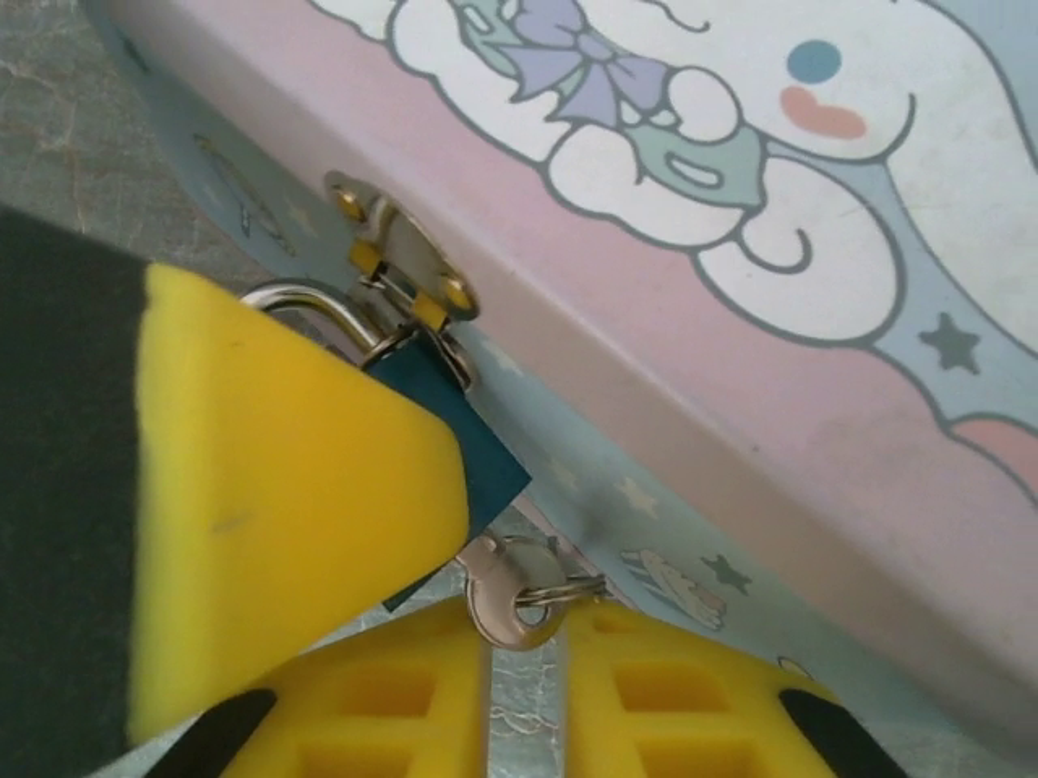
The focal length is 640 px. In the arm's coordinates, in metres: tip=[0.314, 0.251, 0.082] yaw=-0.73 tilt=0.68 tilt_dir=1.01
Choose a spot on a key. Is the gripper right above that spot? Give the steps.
Key: at (506, 594)
Where the gripper would land: (528, 622)
Error right in the image ≈ -0.001 m
Error up in the image ≈ 0.006 m
Image right, in the arm's axes = (cos(yaw), sin(yaw)) = (cos(-0.73), sin(-0.73)) = (0.745, -0.667)
Image up, in the arm's axes = (-sin(yaw), cos(yaw)) = (0.667, 0.745)
Move = error right · image right + error up · image up = -0.001 · (0.745, -0.667) + 0.006 · (0.667, 0.745) = (0.003, 0.005) m
Target = tip + move = (0.314, 0.251) + (0.003, 0.005) = (0.317, 0.256) m
Length of the move = √(0.003² + 0.005²) = 0.006 m
Lined up (within 0.02 m)? 0.006 < 0.02, so yes
